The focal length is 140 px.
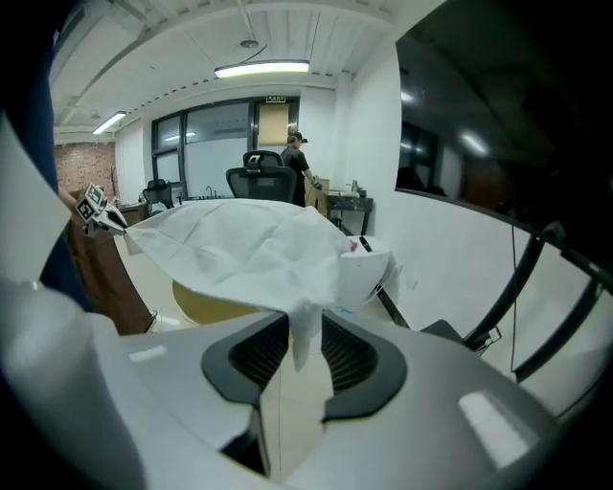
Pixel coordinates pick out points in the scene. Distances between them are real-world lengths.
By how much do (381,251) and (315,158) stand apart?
6.829 feet

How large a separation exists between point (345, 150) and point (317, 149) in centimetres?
51.8

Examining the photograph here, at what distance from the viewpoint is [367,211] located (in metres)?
1.48

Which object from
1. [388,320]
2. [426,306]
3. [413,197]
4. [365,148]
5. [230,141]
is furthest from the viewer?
[230,141]

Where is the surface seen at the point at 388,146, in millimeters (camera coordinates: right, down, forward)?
(729, -860, 1096)

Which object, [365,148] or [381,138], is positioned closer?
[381,138]

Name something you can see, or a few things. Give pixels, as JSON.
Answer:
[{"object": "cloth", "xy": [248, 249]}]

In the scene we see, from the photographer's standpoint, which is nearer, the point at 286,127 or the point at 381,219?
the point at 381,219

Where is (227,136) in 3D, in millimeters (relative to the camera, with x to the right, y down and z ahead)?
(-1631, -2075, 2286)

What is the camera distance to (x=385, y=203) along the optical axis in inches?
48.29

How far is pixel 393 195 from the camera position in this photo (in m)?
1.11

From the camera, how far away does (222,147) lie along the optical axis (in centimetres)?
236.6

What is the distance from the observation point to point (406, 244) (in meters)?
0.97

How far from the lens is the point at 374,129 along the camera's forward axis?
1.25 m

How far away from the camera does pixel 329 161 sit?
7.877 ft

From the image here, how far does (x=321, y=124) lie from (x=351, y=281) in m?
2.58

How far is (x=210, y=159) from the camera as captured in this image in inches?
95.11

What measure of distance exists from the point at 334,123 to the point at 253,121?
1573 millimetres
